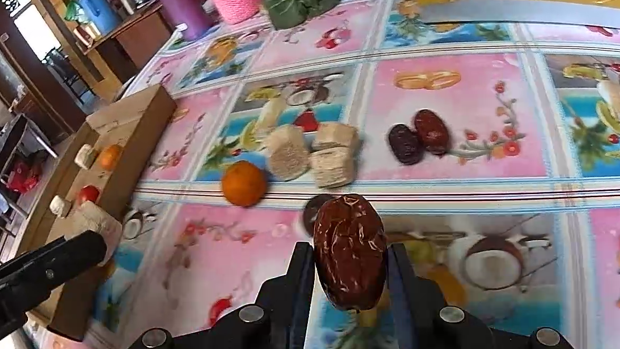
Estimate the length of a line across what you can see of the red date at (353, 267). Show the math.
Actual span ≈ 4.6 cm
Opposite edges: (340, 194), (362, 313)
Apparent span = √((362 − 340)² + (313 − 194)²) = 121 px
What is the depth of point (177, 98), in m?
0.374
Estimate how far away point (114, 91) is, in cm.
186.2
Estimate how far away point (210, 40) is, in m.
0.476
